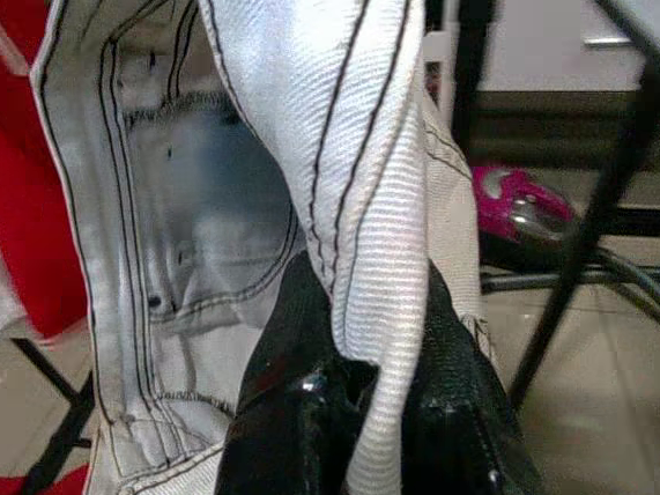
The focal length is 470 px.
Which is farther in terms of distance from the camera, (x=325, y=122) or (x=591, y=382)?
(x=591, y=382)

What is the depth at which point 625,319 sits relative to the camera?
907 mm

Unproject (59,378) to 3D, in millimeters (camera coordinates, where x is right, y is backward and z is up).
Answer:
(-489, -825, -238)

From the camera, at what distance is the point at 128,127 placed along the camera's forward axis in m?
0.123

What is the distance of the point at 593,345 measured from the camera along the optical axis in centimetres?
87.7

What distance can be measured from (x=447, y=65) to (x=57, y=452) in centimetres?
102.9

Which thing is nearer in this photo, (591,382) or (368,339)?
(368,339)

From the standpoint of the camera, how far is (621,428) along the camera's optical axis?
2.598ft

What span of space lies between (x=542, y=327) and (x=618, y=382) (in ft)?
1.069

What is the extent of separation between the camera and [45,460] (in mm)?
808

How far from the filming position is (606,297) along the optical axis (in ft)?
3.116

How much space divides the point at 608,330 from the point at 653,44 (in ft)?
2.426

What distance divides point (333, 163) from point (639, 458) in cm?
94.2

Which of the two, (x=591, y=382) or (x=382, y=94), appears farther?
(x=591, y=382)

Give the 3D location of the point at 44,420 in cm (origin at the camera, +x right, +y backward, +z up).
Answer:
(-54.3, -86.8, -32.9)

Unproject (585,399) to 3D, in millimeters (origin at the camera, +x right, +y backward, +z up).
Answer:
(452, -820, -269)

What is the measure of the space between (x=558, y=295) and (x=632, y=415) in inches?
15.12

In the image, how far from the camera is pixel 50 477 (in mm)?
797

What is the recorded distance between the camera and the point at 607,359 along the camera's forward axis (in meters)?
0.856

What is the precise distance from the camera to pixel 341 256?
0.059 metres
